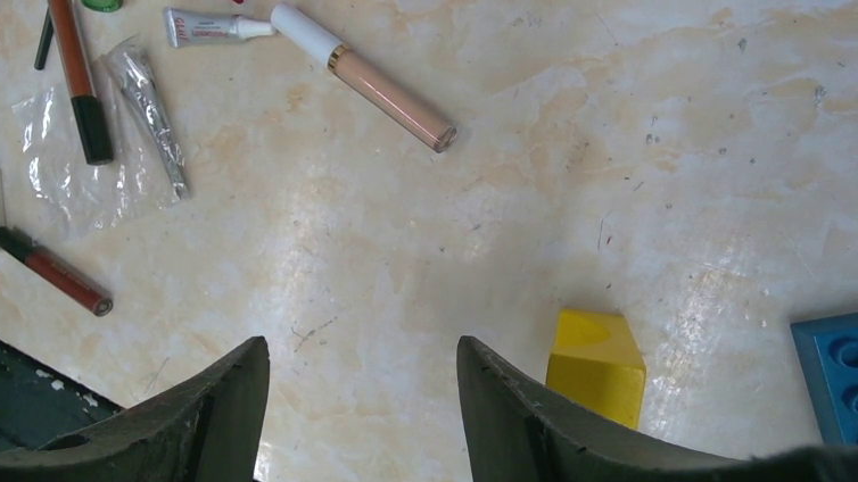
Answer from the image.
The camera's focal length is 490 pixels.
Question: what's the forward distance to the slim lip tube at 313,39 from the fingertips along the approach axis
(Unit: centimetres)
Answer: 14.6cm

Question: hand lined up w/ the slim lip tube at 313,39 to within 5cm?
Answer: yes

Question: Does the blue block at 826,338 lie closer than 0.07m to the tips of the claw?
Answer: no

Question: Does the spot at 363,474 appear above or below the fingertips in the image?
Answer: below

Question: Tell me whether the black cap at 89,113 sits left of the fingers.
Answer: yes

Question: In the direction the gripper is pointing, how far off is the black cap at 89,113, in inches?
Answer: 7.0in

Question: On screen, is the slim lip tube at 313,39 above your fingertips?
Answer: yes

